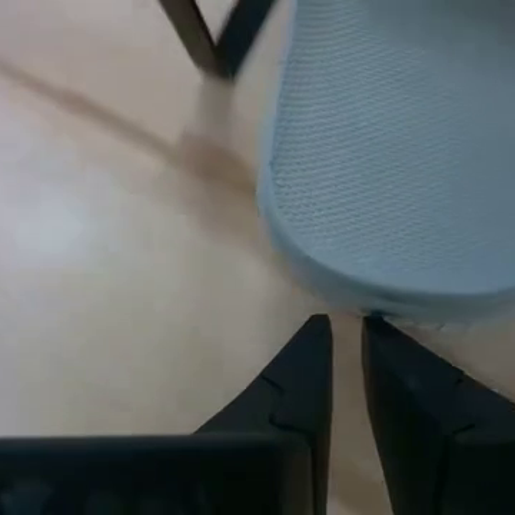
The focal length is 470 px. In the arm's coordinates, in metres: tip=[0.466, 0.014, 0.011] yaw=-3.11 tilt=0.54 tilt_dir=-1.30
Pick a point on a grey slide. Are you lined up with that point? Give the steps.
Grey slide: pixel (444, 138)
Spot straight below the gripper: (361, 337)
Offset right in the picture ≈ 0.020 m
Offset up in the picture ≈ 0.045 m
Picture right, in the arm's axes = (cos(yaw), sin(yaw)) = (cos(-3.11), sin(-3.11)) = (-1.000, -0.032)
Picture up, in the arm's axes = (-sin(yaw), cos(yaw)) = (0.032, -1.000)
Move = offset right × picture right + offset up × picture up = 0.020 × (-1.000, -0.032) + 0.045 × (0.032, -1.000) = (-0.019, -0.046) m
New position = tip + move = (0.466, 0.014) + (-0.019, -0.046) = (0.447, -0.032) m
Distance to move = √((-0.019)² + (-0.046)²) = 0.050 m
Lined up (within 0.02 m)? 0.050 ≥ 0.02, so no
